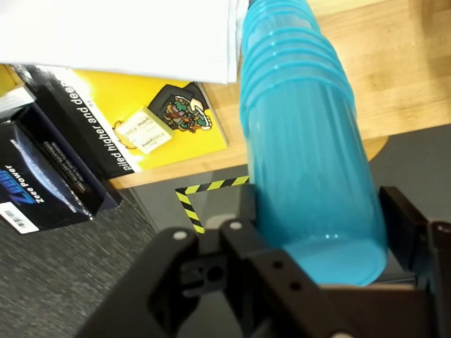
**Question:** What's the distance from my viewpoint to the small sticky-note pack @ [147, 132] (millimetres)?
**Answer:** 438

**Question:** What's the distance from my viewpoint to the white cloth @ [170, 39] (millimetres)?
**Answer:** 354

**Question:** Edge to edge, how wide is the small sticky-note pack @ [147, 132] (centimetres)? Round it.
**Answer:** 5

